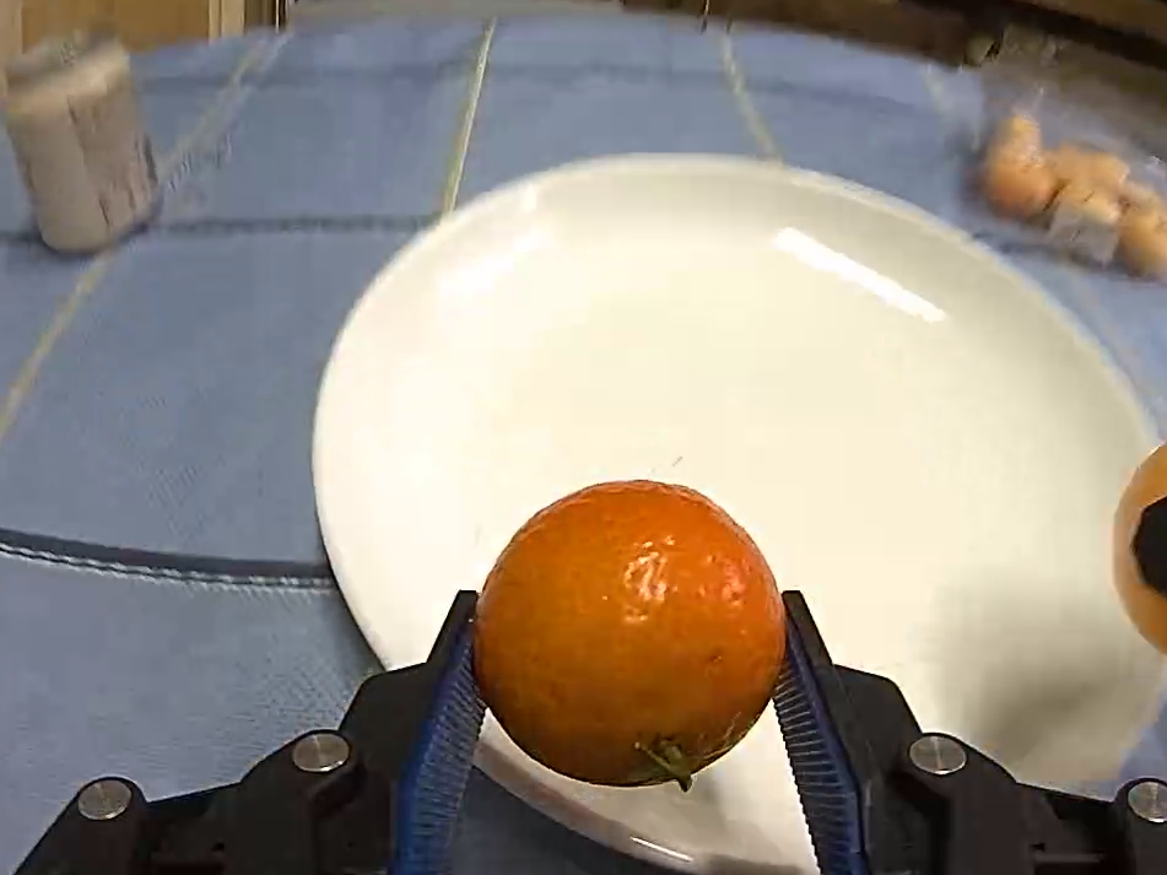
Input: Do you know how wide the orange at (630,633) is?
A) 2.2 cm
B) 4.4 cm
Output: B
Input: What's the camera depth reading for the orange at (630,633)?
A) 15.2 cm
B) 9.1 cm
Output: B
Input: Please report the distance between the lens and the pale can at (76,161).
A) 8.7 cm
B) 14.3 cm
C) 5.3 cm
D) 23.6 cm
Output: D
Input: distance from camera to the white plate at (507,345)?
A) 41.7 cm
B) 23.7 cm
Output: B
